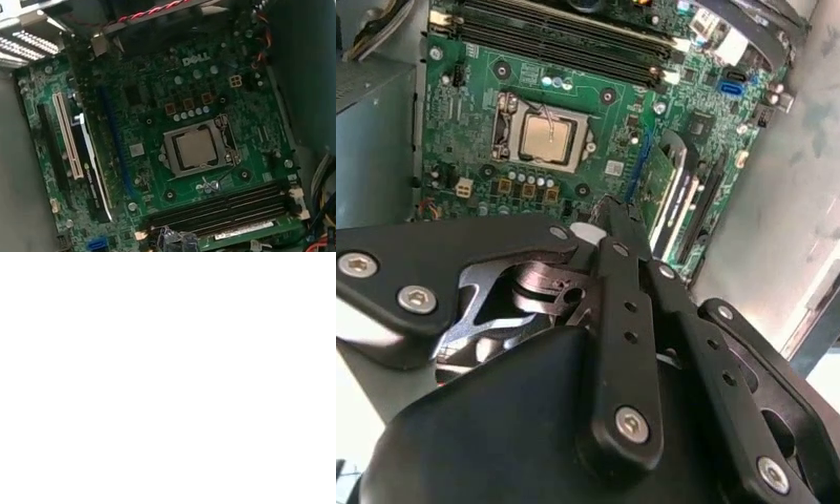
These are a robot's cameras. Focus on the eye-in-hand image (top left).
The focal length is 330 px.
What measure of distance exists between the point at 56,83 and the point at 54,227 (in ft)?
0.482

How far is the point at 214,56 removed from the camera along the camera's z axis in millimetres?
327

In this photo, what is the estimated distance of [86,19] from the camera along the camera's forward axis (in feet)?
0.709

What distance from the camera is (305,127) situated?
0.976 ft

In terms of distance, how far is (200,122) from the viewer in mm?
325

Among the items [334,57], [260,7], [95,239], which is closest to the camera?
[334,57]

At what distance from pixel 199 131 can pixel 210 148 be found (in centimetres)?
1.9

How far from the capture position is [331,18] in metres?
0.193

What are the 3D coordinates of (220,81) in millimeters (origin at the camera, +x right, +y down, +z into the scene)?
(51, -44, 327)

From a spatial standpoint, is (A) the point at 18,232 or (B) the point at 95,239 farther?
(B) the point at 95,239

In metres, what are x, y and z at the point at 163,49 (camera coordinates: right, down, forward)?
(-0.005, -0.074, 0.318)

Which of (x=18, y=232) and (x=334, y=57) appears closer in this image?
(x=334, y=57)

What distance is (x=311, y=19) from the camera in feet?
0.717

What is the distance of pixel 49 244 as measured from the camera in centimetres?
32.3

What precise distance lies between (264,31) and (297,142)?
0.112m

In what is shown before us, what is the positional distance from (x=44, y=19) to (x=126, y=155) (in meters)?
0.157

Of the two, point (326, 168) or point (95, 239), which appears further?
point (95, 239)

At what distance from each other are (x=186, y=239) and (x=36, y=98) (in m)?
0.242

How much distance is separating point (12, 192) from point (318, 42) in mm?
267

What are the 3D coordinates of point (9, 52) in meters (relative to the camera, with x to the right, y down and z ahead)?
(-0.137, -0.063, 0.278)

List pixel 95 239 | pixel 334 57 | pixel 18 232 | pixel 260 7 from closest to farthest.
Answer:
pixel 334 57 → pixel 18 232 → pixel 260 7 → pixel 95 239

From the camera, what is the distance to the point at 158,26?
0.219 metres

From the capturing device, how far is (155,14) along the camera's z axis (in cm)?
18.4
